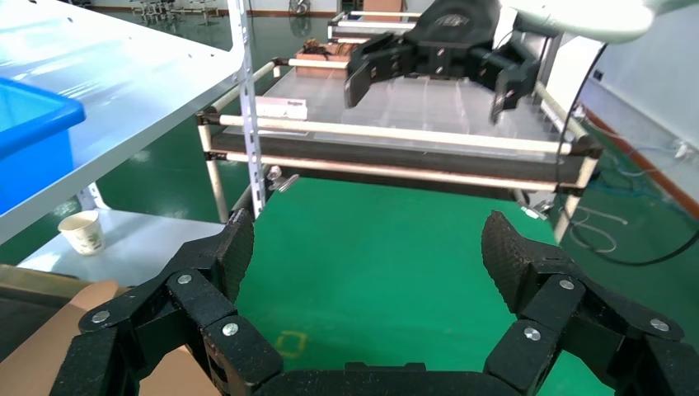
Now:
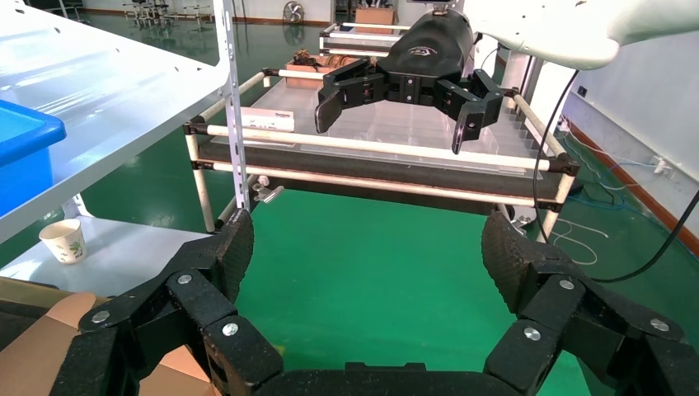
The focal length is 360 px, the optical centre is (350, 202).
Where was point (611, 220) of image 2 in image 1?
[629, 207]
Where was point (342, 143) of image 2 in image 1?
[356, 130]
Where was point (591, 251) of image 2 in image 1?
[609, 238]
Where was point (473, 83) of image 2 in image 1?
[506, 53]
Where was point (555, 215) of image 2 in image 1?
[576, 200]
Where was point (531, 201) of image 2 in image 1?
[551, 186]
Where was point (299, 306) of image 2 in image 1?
[319, 294]
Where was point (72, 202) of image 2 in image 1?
[89, 194]
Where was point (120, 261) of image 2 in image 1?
[138, 251]
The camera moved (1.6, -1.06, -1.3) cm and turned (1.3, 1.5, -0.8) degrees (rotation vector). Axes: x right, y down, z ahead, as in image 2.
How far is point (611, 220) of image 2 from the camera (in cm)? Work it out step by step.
Same point in image 1: (629, 207)
Lens distortion: small
Without the rotation = (629, 207) rotated by (-1.3, -1.5, 0.8) degrees = (614, 219)
Shift in x = 614 − 611 = 3 px, too small to triangulate
Depth ≈ 227.1 cm
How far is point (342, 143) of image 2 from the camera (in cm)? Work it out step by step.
Same point in image 1: (356, 130)
Lens distortion: small
Without the rotation = (356, 130) rotated by (-1.3, -1.5, 0.8) degrees = (348, 138)
Shift in x = 348 − 342 = 6 px, too small to triangulate
Depth ≈ 107.8 cm
